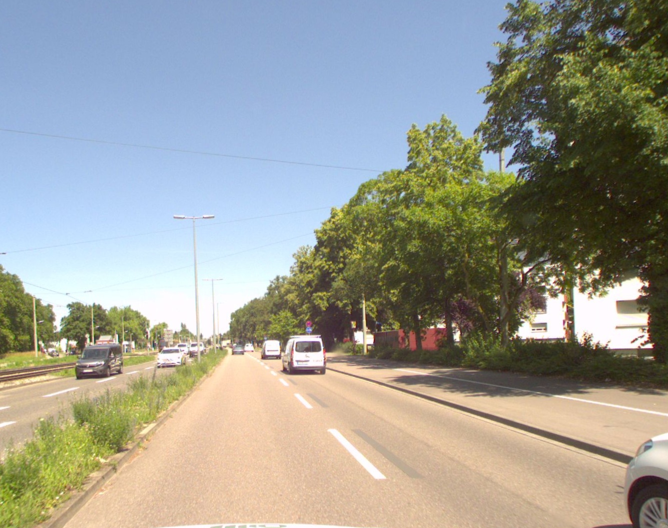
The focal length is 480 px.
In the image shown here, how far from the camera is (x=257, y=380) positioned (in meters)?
19.1

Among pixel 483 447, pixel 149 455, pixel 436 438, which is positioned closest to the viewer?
pixel 149 455

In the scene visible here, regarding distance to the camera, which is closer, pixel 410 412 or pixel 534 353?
pixel 410 412

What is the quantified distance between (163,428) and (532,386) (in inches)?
396

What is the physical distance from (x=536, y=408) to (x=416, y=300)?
17374 mm

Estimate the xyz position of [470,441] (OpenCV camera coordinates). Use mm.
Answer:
(2011, 2666, 7542)

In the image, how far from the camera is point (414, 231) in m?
23.3

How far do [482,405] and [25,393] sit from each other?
15.6 metres

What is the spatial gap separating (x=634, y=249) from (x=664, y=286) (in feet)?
4.38

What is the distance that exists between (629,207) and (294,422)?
1063cm

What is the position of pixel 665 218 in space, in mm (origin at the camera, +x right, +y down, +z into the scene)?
(7424, -877, 13177)

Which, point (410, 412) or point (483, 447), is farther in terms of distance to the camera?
point (410, 412)

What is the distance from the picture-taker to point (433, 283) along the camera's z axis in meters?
27.6

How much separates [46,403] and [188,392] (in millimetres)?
4279

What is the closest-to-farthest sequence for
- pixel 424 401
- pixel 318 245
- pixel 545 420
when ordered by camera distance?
1. pixel 545 420
2. pixel 424 401
3. pixel 318 245

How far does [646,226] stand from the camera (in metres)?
13.1

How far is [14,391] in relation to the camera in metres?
17.3

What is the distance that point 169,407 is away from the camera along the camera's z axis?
992 centimetres

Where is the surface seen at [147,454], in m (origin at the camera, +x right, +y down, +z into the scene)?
(-2.60, 2.60, 6.13)

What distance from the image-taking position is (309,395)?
1338cm

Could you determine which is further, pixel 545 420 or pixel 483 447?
pixel 545 420

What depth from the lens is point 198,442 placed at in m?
6.93

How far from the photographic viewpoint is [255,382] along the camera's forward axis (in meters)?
18.0
